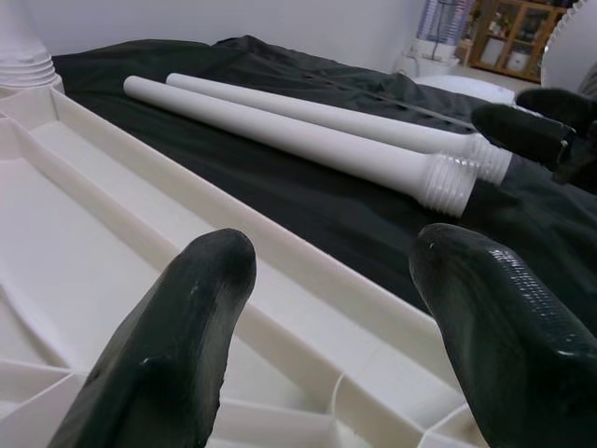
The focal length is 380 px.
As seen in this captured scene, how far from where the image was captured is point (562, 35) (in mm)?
621

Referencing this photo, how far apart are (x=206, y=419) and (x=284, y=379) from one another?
0.108 meters

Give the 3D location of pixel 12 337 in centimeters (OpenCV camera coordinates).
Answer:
(-12.6, 4.8, 15.9)

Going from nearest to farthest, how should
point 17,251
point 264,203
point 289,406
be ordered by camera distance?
1. point 289,406
2. point 17,251
3. point 264,203

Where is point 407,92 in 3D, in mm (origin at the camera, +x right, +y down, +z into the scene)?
(156, -204, 581)

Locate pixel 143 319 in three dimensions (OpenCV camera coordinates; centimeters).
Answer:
(-2.7, 1.6, 6.2)

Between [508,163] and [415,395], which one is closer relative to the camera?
[415,395]

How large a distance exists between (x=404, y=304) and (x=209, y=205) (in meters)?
0.141

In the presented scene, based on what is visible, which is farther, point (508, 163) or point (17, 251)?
point (508, 163)

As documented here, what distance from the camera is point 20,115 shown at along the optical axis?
1.054 feet

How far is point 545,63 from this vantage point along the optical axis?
0.651 meters

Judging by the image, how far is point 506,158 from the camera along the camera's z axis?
348mm

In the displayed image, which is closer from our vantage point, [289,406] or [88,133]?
[289,406]

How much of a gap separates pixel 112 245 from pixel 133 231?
0.016 metres

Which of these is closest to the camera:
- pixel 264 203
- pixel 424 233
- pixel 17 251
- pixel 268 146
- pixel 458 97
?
pixel 424 233

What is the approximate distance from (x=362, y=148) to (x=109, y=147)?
0.212m

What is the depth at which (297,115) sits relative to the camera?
16.38 inches

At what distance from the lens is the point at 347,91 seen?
1.718 feet

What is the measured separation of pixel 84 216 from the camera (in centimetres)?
24.2

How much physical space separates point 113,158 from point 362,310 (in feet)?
0.763

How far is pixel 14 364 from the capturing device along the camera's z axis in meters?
0.141

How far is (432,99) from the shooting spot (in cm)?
57.4

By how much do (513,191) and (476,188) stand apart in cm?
3.7
